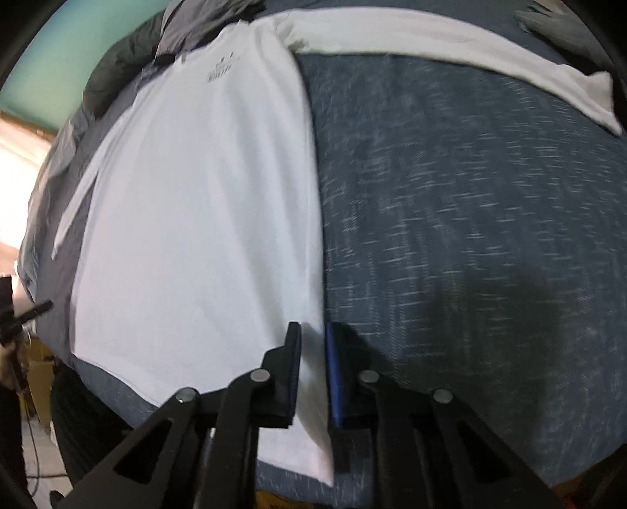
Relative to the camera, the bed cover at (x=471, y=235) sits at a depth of 8.6 cm.
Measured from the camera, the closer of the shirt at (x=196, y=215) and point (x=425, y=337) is point (x=425, y=337).
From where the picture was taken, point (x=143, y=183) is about 18.9 cm away.
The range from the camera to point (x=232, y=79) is 17.6 cm.
